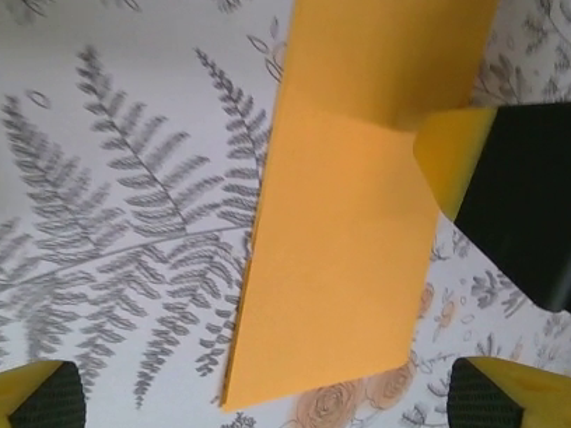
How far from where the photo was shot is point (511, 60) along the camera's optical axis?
0.747 feet

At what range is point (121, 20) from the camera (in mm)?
119

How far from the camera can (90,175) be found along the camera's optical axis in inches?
5.00

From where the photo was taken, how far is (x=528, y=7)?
22.3 centimetres

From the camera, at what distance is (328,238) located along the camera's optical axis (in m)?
0.189

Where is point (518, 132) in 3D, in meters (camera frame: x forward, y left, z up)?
(0.149, -0.063, 0.022)

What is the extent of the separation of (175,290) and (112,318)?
1.9 cm

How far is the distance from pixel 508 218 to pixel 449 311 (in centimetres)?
12.0

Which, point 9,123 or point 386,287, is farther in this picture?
point 386,287

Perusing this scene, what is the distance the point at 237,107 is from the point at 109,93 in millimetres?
37

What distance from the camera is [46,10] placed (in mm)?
109

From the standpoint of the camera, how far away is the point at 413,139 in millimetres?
202

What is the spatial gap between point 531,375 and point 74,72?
0.345ft

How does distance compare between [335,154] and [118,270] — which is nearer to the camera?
[118,270]

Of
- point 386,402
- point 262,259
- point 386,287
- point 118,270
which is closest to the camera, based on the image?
point 118,270

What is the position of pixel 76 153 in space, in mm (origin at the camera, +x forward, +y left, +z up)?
(123, 49, 14)

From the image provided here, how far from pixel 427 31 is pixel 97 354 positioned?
14.7cm

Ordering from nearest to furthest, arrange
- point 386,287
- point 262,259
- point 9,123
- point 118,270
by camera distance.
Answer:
point 9,123
point 118,270
point 262,259
point 386,287

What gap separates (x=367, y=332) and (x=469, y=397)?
0.137 m

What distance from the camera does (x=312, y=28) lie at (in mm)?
156

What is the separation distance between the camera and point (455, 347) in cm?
28.0

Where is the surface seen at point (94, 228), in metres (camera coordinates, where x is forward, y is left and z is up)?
(0.133, 0.047, -0.004)

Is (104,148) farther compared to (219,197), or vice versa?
(219,197)
